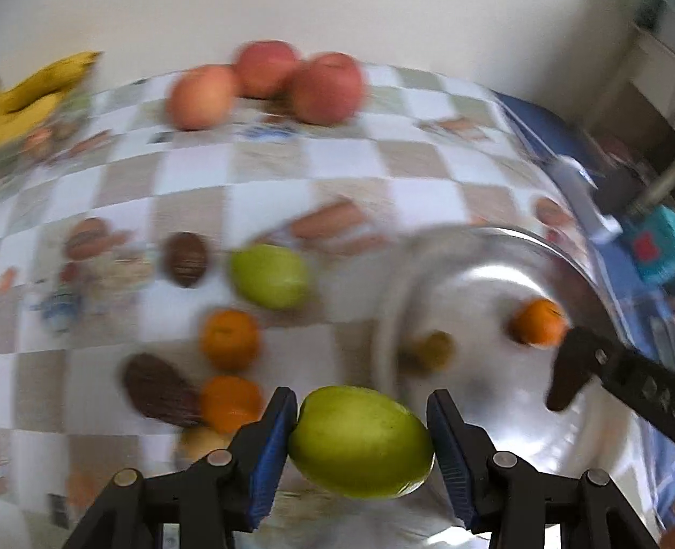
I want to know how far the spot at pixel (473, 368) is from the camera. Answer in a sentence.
The depth of the spot at pixel (473, 368) is 21.4 cm.
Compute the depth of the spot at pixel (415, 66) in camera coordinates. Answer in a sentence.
The z-distance from the camera to the spot at pixel (415, 66) is 41.6 cm.
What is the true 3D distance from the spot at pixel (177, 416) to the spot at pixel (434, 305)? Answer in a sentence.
As the crow flies, the spot at pixel (177, 416) to the spot at pixel (434, 305) is 18.6 cm.
